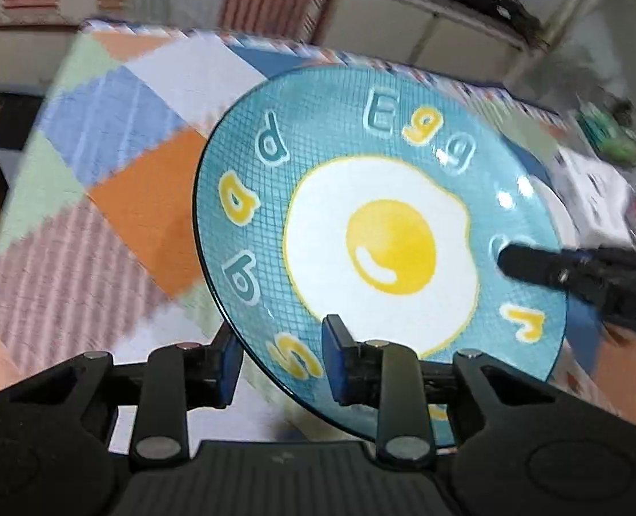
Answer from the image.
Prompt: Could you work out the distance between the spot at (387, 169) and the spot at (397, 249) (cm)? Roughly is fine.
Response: Estimated: 4 cm.

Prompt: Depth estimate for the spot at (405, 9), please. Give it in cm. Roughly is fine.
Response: About 116 cm from the camera.

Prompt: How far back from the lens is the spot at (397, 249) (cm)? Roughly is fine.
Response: Estimated at 21 cm.

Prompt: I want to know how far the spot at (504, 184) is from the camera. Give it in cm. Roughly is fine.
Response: Estimated at 22 cm.

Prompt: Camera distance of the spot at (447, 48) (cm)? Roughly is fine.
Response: 131 cm.

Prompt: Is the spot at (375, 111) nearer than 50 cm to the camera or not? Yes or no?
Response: Yes

